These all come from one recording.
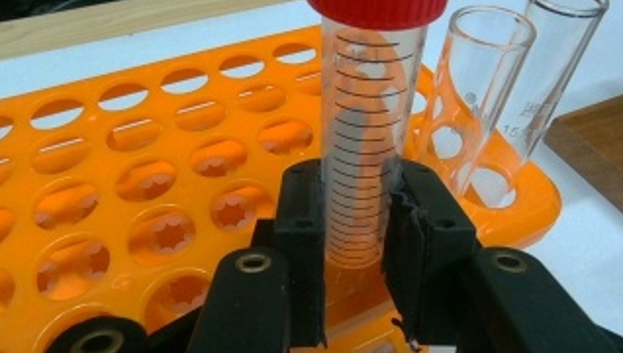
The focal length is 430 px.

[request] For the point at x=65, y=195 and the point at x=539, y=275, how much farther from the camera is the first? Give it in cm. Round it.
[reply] 6
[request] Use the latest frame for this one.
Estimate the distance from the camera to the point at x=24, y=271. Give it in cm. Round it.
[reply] 11
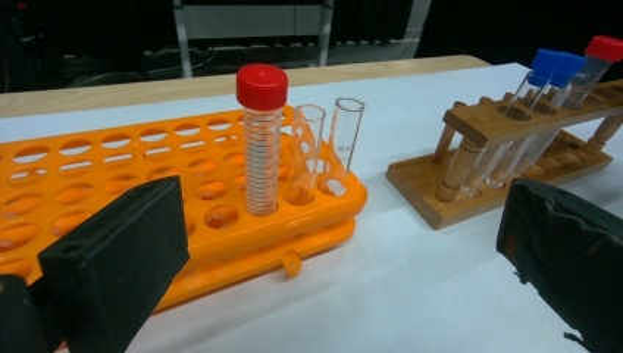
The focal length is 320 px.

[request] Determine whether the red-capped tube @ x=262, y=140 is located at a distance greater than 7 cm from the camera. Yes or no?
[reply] Yes.
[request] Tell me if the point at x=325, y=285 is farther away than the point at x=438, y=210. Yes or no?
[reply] No.
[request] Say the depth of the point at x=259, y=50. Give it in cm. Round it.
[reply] 214
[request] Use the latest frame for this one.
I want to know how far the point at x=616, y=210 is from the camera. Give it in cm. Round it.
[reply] 28
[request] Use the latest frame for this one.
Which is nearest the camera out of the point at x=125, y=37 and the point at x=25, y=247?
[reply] point at x=25, y=247
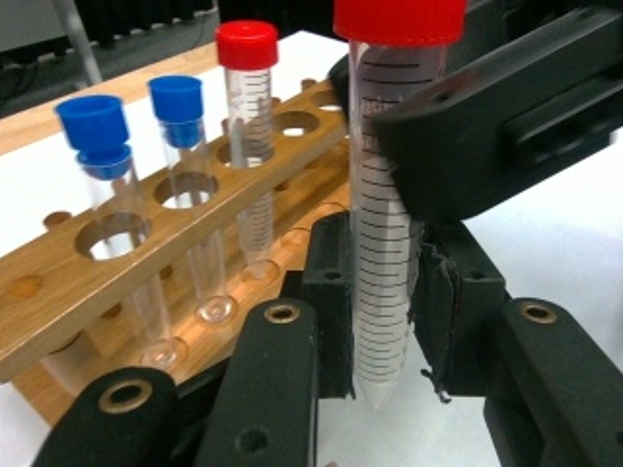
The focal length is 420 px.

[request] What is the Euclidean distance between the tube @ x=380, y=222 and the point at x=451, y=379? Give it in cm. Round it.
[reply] 3
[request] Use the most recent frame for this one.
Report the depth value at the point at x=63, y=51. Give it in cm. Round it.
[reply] 194
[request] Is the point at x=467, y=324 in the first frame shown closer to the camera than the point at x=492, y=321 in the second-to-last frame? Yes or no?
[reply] Yes.
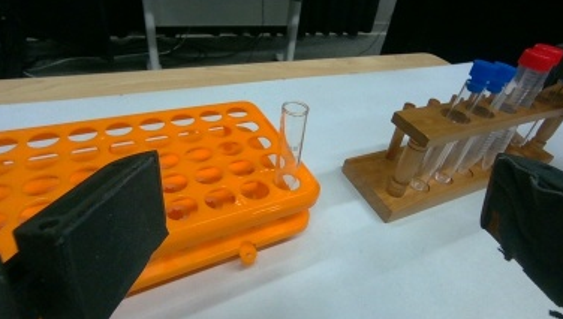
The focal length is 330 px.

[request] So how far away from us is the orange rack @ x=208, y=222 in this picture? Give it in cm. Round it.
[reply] 18
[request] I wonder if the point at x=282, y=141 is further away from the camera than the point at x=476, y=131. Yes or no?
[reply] No.
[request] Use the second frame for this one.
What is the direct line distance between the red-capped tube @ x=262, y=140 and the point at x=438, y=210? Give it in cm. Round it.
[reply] 16
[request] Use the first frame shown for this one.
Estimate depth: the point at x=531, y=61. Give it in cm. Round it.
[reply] 9
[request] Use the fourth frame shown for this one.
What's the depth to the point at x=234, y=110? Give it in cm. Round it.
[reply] 28
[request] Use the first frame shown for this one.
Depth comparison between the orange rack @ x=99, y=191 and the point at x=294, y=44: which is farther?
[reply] point at x=294, y=44
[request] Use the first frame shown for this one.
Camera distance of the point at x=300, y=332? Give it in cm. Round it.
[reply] 8
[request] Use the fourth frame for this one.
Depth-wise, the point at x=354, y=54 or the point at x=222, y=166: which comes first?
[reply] point at x=222, y=166
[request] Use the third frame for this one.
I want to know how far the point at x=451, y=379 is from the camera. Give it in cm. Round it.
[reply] 8
